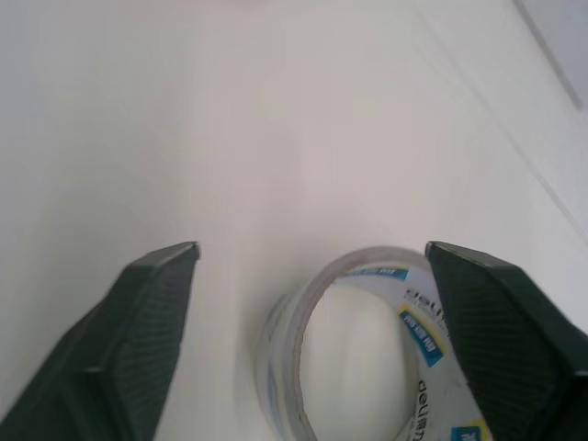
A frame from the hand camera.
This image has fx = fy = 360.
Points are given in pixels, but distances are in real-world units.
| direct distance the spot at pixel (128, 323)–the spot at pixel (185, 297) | 3.0 cm |
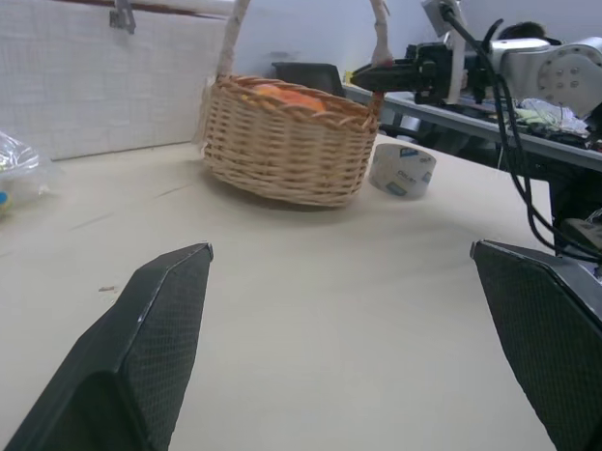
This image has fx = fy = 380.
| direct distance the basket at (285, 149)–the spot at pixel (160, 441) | 33.5 cm |
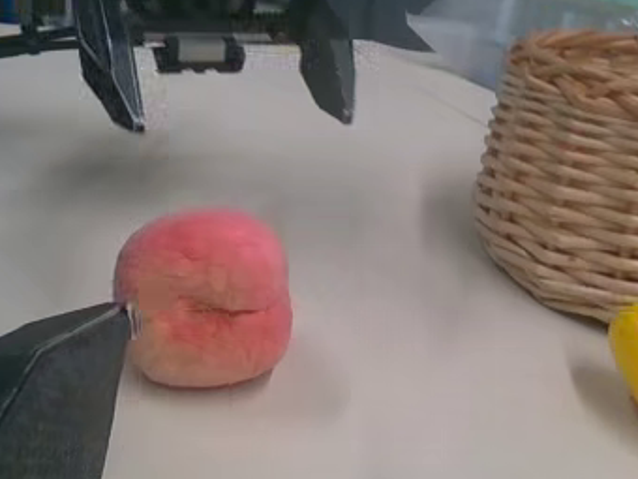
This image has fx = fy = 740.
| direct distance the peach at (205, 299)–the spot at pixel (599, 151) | 16.7 cm |
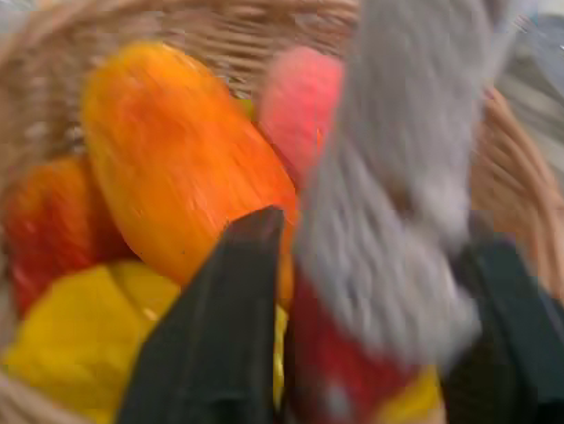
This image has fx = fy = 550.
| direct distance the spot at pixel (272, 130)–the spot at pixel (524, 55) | 22.9 cm |
